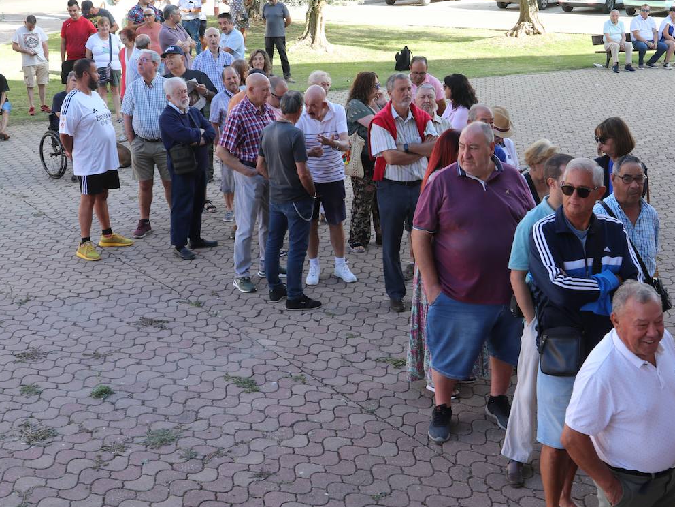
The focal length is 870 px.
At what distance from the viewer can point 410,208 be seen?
6.99 metres

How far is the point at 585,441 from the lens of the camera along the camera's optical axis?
11.6 ft

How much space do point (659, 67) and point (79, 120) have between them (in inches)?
646

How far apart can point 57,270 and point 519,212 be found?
5279 millimetres

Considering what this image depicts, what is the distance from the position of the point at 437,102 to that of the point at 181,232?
292 centimetres

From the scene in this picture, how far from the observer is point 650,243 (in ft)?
16.2

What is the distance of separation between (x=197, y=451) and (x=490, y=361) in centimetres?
189

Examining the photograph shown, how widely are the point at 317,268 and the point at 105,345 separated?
2148 millimetres

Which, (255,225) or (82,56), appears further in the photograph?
(82,56)

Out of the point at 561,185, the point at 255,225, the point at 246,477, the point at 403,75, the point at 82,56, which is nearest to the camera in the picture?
the point at 561,185

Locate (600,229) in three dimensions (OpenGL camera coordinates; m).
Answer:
(1.28, 0.11, -4.21)

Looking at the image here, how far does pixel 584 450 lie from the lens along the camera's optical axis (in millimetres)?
3528

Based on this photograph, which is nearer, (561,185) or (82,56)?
(561,185)

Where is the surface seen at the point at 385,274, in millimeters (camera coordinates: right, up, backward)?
(403, -174, -7285)

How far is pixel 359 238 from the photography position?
900 centimetres

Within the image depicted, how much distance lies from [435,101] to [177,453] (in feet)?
12.8

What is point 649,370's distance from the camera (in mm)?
3488

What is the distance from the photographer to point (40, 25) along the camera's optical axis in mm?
30332

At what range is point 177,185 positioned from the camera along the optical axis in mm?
8596

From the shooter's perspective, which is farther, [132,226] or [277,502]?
[132,226]

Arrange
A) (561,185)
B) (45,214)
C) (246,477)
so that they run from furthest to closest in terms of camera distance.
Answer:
(45,214)
(246,477)
(561,185)

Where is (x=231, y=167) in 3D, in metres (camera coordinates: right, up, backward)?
(-0.96, 0.78, -7.89)

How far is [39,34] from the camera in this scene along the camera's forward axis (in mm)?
16429
